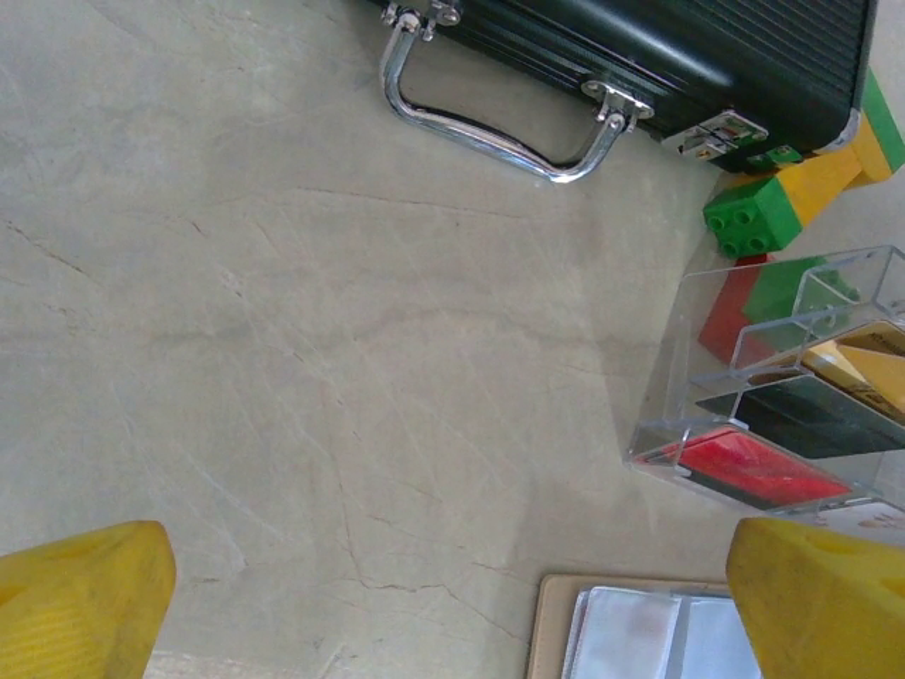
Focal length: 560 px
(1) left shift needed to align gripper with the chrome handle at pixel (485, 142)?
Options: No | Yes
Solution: No
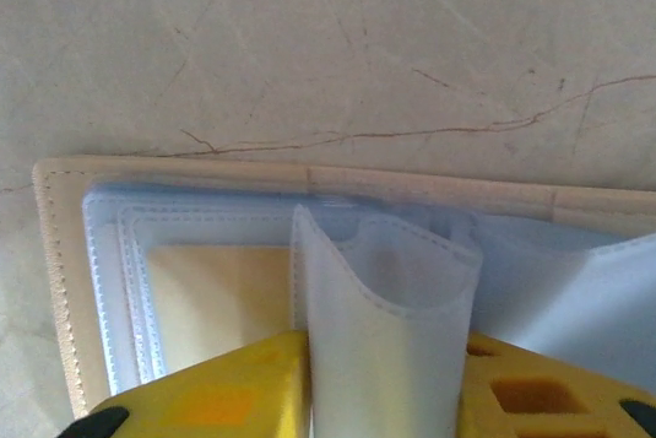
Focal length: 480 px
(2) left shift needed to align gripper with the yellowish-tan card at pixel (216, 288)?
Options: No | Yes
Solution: Yes
